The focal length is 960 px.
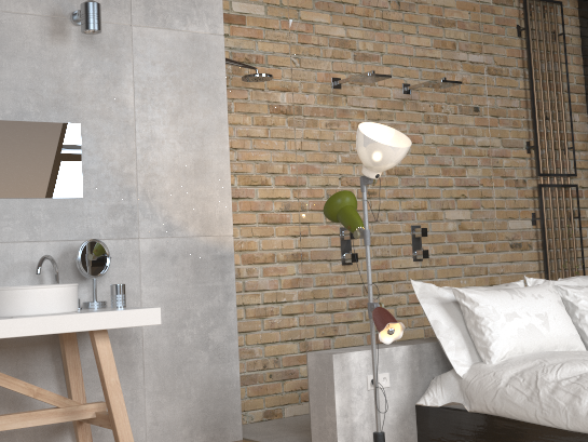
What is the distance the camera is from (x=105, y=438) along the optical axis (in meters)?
4.80

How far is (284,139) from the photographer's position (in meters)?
6.08

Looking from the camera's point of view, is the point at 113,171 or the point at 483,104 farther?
the point at 483,104

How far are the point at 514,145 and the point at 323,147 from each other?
144 cm

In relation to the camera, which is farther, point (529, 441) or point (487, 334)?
point (487, 334)

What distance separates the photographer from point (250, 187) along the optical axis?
5904mm

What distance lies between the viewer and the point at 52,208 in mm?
4706

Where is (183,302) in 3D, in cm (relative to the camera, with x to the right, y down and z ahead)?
(-58, 43, 510)

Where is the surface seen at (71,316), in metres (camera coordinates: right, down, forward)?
(-0.96, 0.41, 4.14)

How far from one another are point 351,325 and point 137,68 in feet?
5.74

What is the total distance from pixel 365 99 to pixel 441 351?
1.37 meters

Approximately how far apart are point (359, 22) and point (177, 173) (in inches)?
50.2

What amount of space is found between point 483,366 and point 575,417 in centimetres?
63

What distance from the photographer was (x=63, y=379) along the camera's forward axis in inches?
185

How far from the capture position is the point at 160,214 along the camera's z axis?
5.05 metres

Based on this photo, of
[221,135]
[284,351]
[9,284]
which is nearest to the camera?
[9,284]

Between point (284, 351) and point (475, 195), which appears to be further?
point (284, 351)

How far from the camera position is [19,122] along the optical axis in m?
4.63

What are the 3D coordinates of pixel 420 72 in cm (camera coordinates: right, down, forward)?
(71, -83, 534)

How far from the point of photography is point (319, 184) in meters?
4.88

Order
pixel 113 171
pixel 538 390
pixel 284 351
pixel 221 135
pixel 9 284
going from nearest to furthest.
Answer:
pixel 538 390 < pixel 9 284 < pixel 113 171 < pixel 221 135 < pixel 284 351

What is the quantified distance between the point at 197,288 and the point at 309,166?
3.01 feet

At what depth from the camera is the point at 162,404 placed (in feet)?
16.4
